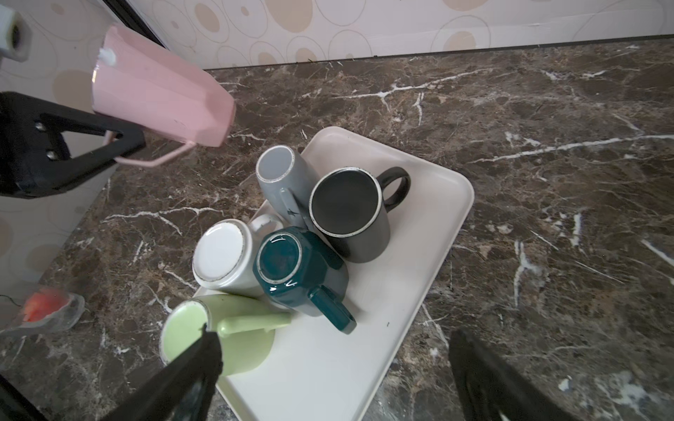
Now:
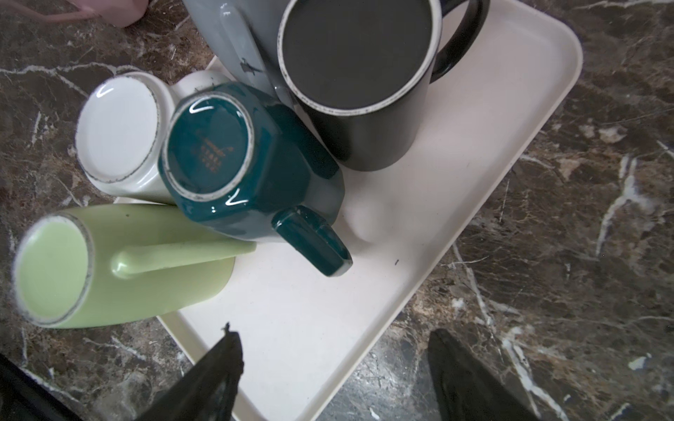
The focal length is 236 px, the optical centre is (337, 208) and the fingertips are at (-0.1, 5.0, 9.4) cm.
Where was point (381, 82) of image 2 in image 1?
[359, 220]
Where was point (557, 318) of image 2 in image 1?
[503, 355]
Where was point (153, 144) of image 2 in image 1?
[240, 257]
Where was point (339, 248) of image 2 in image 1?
[347, 314]
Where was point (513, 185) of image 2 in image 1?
[454, 264]
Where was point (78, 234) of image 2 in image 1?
[202, 310]
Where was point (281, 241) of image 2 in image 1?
[310, 310]
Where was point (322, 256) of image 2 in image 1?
[337, 317]
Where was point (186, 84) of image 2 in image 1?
[256, 222]
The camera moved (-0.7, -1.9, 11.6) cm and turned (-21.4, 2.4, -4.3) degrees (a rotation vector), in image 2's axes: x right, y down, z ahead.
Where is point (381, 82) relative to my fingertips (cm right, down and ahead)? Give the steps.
Match in image 1: (359, 220)
Lens distortion: small, but non-square pixels can throw off triangulation
Depth ≈ 10.8 cm
Right of the camera ≈ 2.0 cm
Down from the camera ≈ -5.4 cm
Offset = (right, down, depth) - fingertips = (2.0, -5.4, 10.8) - (-0.1, 5.0, 9.4) = (2.1, -10.4, 1.4) cm
Between the fingers? no
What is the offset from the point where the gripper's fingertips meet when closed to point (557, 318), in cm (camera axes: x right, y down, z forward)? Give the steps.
Match in image 1: (503, 355)
Lens distortion: small
With the camera's turn undone = (503, 355) rotated by (21.4, -2.4, 4.3) degrees = (460, 259)
Disparity in x = 460 - 557 = -97 px
Pixels from centre = 460 - 337 = 123 px
Depth = (focal length * move right - pixels from centre * move ahead) / disparity = (236 * (-0.7) - 123 * 11.6) / (-97) = (-165.2 - 1426.8) / (-97) = -1592 / (-97) = 16.4 cm
Right of the camera ≈ 15.4 cm
Down from the camera ≈ 7.2 cm
Offset = (right, down, depth) - fingertips = (15.4, 7.2, 16.4) - (-0.1, 5.0, 9.4) = (15.5, 2.2, 7.0) cm
Between the fingers? no
